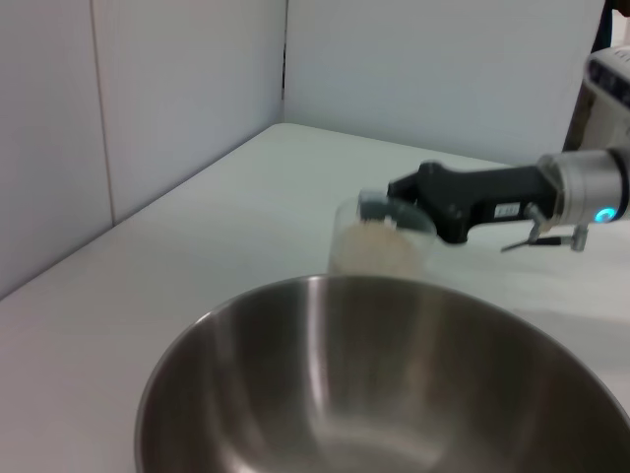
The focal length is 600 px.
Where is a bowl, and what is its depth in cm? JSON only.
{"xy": [393, 394], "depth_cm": 36.8}
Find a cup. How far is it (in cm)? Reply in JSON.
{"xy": [379, 247], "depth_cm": 42.4}
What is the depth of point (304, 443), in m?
0.35
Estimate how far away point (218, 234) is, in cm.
57.8
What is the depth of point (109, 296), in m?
0.48
